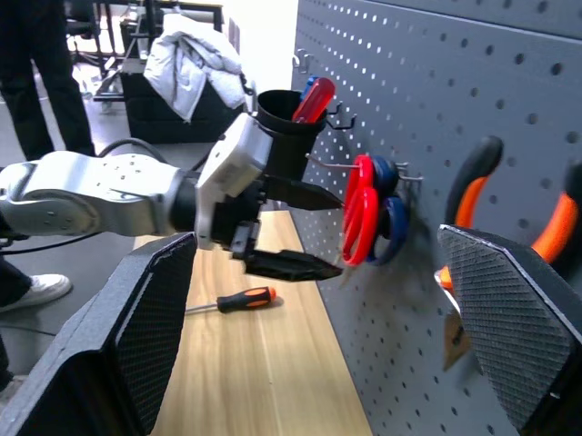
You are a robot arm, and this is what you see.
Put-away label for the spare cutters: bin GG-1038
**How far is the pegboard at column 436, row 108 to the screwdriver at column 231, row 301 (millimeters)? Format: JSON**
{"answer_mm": 367}

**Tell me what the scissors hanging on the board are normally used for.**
Cutting paper or similar materials

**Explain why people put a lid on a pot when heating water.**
A lid traps heat and steam, so the water boils faster.

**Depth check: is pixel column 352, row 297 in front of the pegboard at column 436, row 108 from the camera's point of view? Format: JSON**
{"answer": false}

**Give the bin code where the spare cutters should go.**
GG-1038

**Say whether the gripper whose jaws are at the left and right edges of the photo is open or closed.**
The gripper is open.

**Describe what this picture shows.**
A robot arm with a black gripper reaches toward tools hanging on a grey perforated board above a wooden surface, with the camera's own gripper jaws in the foreground.

